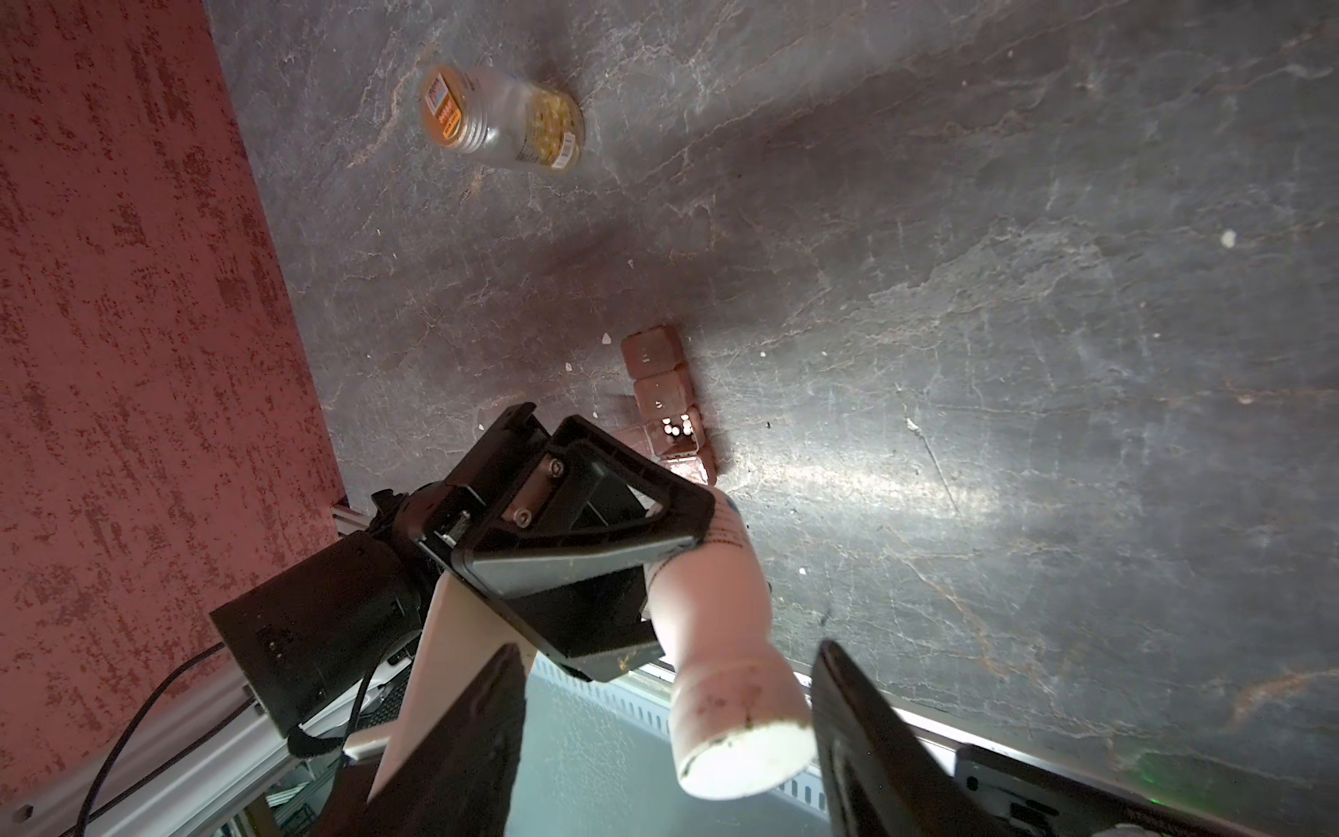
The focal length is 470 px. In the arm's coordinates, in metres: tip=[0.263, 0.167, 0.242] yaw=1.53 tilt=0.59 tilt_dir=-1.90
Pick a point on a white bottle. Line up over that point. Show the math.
White bottle: pixel (741, 725)
Going straight down, the gripper lands at: (720, 589)
Offset right in the image ≈ 0.016 m
Offset up in the image ≈ -0.009 m
Image right, in the arm's axes = (cos(yaw), sin(yaw)) = (cos(1.53), sin(1.53)) = (0.041, 0.999)
Image up, in the arm's axes = (-sin(yaw), cos(yaw)) = (-0.999, 0.041)
Move = offset right * image right + offset up * image up = 0.016 * (0.041, 0.999) + (-0.009) * (-0.999, 0.041) = (0.010, 0.016) m
Target = tip + move = (0.263, 0.167) + (0.010, 0.016) = (0.273, 0.183) m
Distance to move = sqrt(0.010^2 + 0.016^2) = 0.019 m
Lined up already (within 0.02 m)? 0.019 < 0.02, so yes
